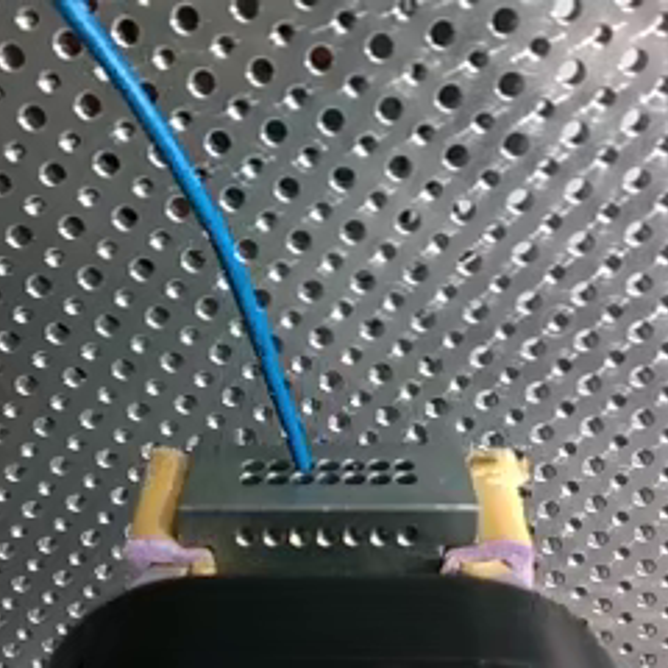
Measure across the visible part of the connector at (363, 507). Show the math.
Physical span ≈ 4.0 cm
Endpoints: (176, 507), (477, 507)
Apparent span = 477 − 176 = 301 px
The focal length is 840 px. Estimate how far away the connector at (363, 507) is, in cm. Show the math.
Distance from the camera = focal length × physical span ÷ apparent span = 840 × 4.0 ÷ 301 = 11.2 cm
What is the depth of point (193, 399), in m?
0.344
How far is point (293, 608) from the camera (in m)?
0.082
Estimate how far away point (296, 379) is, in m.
0.334
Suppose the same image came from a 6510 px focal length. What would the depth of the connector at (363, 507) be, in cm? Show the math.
Distance from the camera = focal length × physical span ÷ apparent span = 6510 × 4.0 ÷ 301 = 86.5 cm
